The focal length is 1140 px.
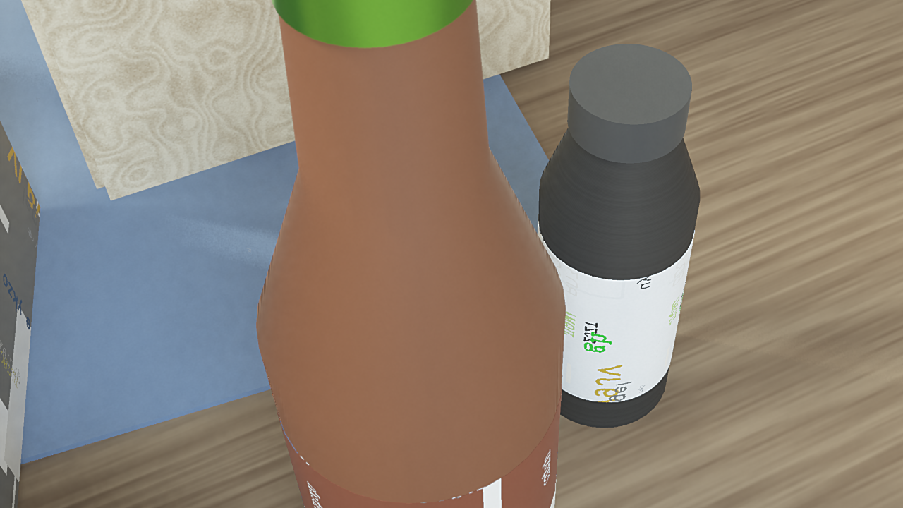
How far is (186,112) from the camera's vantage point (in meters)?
0.416

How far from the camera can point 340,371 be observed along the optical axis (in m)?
0.196

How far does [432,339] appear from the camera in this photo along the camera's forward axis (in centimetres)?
19.1

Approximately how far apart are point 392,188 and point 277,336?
1.84 inches

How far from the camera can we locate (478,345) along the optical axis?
195mm

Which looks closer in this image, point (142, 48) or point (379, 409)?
point (379, 409)

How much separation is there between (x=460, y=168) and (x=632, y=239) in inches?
4.94

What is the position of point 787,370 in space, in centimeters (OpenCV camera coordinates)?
(11.0, 3.8, 37.2)

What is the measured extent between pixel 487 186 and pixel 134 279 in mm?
249

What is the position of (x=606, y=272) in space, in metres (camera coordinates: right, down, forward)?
(0.041, 0.005, 0.302)

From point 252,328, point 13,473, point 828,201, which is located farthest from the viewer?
point 828,201

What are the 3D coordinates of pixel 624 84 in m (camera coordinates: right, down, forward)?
(0.043, -0.042, 0.279)

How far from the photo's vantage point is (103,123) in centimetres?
40.5

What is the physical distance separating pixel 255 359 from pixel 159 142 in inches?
3.81

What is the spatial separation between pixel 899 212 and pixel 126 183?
286 millimetres

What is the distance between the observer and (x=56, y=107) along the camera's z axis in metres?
0.466

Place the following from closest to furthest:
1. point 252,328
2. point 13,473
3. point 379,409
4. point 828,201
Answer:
point 379,409 < point 13,473 < point 252,328 < point 828,201

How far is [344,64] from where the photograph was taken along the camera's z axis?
156 mm

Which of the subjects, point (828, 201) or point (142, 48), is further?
point (828, 201)

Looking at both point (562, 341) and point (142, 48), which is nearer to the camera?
point (562, 341)

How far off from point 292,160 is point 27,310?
11.3 centimetres

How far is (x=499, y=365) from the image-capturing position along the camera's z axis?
0.653 feet

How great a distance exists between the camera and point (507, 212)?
0.636 ft
